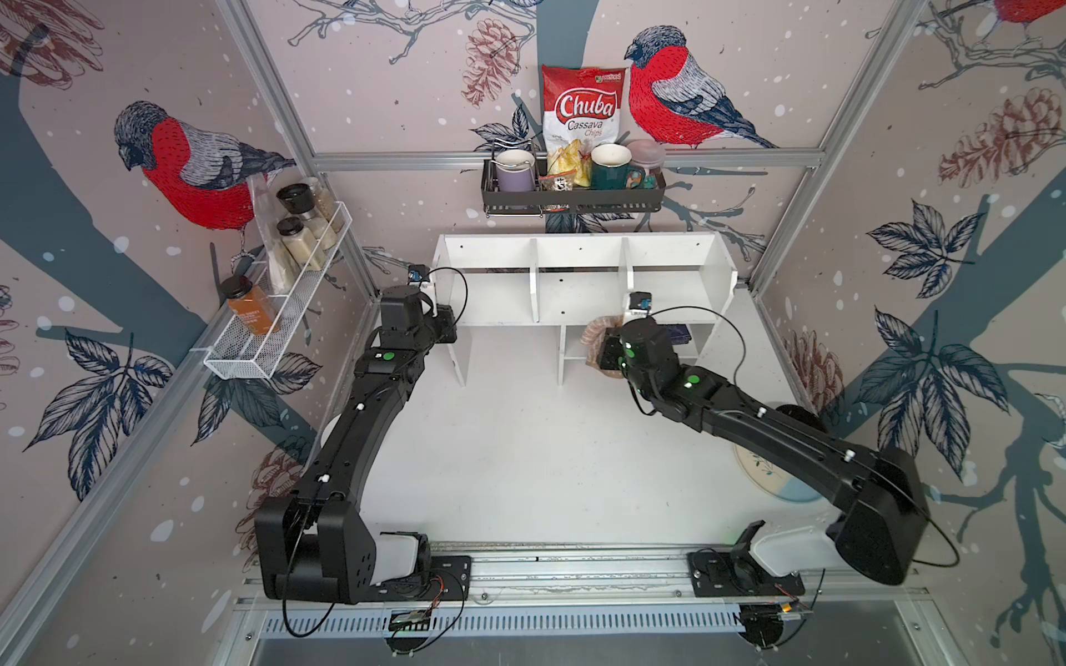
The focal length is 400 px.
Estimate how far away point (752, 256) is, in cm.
124.2
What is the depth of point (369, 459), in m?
0.48
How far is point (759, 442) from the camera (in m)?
0.50
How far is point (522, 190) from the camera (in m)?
0.85
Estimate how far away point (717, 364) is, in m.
1.06
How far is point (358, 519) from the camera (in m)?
0.42
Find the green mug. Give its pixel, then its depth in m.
(611, 166), 0.815 m
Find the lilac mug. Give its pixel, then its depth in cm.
(516, 167), 80.5 cm
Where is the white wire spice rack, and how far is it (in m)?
(246, 349), 0.701 m
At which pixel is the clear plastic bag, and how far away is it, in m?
(283, 272), 0.716 m
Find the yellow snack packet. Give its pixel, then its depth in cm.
(569, 165), 86.2 cm
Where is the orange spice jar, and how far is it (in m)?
(254, 308), 0.674 m
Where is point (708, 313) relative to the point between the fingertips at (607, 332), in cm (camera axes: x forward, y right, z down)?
-10.6, 15.9, -3.5
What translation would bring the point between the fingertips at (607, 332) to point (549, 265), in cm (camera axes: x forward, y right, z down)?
7.4, -11.3, -14.4
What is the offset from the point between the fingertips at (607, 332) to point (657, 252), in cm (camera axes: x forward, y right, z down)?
6.0, 11.6, -16.9
